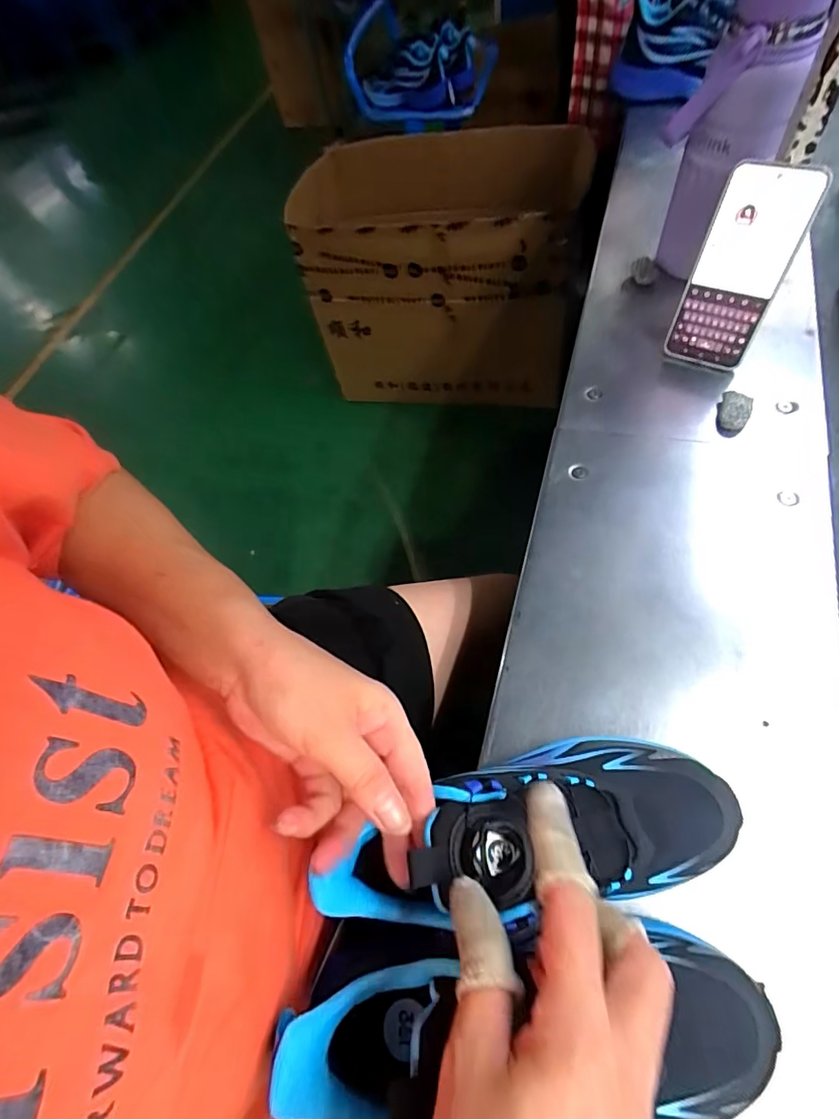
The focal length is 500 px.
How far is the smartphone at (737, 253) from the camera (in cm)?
45.6
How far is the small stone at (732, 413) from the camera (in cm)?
46.9
